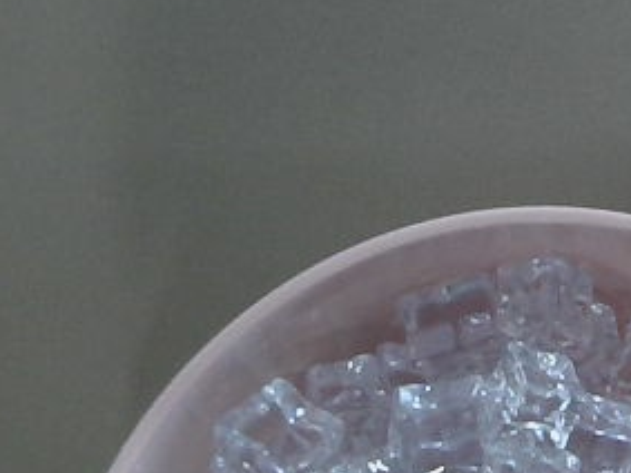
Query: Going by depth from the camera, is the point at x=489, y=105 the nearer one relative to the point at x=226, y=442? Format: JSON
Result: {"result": false}
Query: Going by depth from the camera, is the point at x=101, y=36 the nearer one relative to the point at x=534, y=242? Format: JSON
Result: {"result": false}
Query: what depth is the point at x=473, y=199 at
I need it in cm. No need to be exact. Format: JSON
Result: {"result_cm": 32}
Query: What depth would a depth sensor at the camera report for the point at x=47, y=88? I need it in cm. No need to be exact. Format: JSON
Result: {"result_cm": 34}
